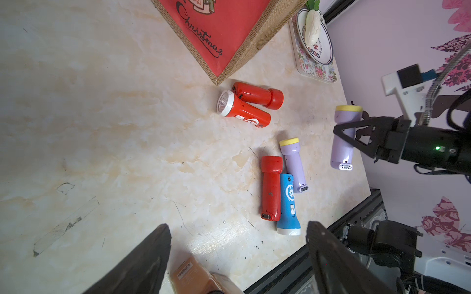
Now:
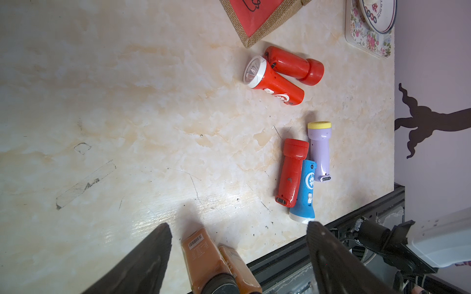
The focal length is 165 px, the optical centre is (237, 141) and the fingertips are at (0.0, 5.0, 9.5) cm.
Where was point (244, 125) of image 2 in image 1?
[222, 149]
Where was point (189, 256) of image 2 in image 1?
[178, 287]
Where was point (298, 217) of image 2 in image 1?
[286, 230]
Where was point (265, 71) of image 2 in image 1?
[233, 101]
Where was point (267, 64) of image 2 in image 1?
[234, 96]
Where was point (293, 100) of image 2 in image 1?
[261, 122]
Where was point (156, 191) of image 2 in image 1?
[141, 223]
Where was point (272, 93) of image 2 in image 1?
[243, 119]
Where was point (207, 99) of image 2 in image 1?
[185, 130]
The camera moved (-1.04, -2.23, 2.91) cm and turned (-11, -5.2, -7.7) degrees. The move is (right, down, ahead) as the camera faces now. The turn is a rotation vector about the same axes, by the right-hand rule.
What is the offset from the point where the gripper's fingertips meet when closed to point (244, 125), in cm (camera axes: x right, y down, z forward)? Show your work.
In image 1: (222, 149)
Lens distortion: small
Without the rotation = (222, 149) rotated by (11, 5.2, 7.7) degrees = (238, 116)
Shift in y = 116 − 125 = -9 px, too small to triangulate
Estimated depth ≈ 29.6 cm
Right of the camera ≈ 1.3 cm
Down from the camera ≈ -2.7 cm
Offset = (right, down, depth) − fingertips = (1.3, -2.7, 29.6) − (0.0, 5.0, 9.5) = (1.3, -7.7, 20.1) cm
Is that point where the fingertips would close? no
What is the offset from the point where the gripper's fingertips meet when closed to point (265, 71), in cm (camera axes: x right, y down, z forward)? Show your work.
In image 1: (233, 101)
Lens distortion: small
Without the rotation = (233, 101) rotated by (11, 5.2, 7.7) degrees = (256, 66)
Shift in x = 256 − 265 = -9 px, too small to triangulate
Estimated depth ≈ 25.5 cm
Right of the camera ≈ 4.3 cm
Down from the camera ≈ -10.1 cm
Offset = (right, down, depth) − fingertips = (4.3, -10.1, 25.5) − (0.0, 5.0, 9.5) = (4.3, -15.1, 16.0) cm
Is that point where the fingertips would close? no
